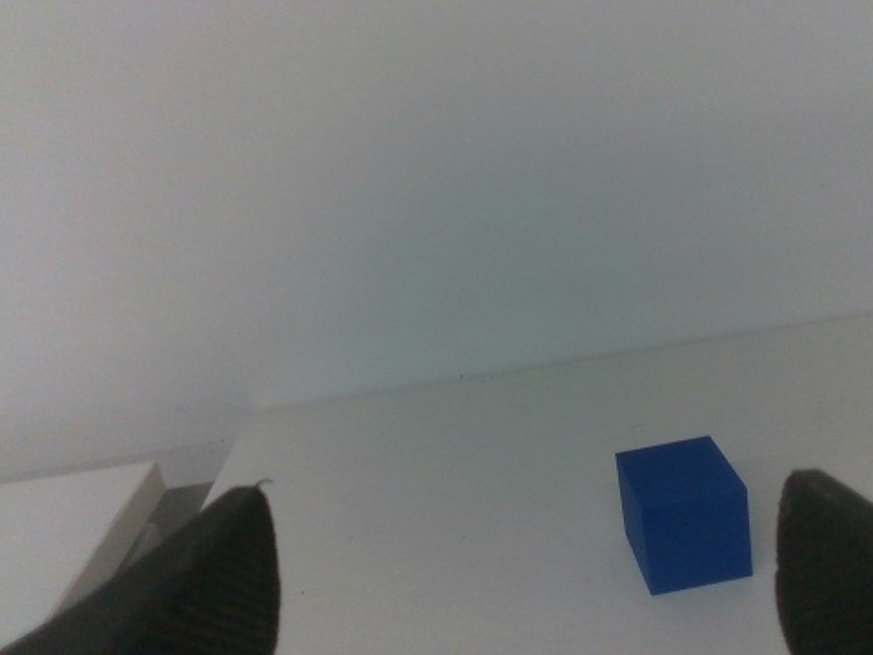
Question: From the tips of the fingers, how far is it to the blue cube, in centimetres?
Answer: 27.3

